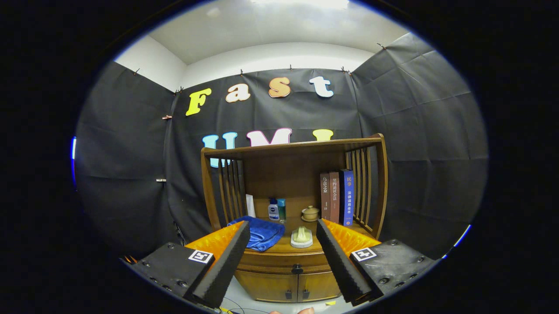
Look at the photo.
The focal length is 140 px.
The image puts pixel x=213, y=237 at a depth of 9.8 centimeters.
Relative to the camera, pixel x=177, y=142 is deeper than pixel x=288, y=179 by 35.3 centimeters.
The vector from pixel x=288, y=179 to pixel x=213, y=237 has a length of 61.1 centimeters.
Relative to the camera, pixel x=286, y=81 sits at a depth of 110.6 centimeters.
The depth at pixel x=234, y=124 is 108.2 centimeters.
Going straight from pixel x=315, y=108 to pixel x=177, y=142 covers 128.3 centimeters.
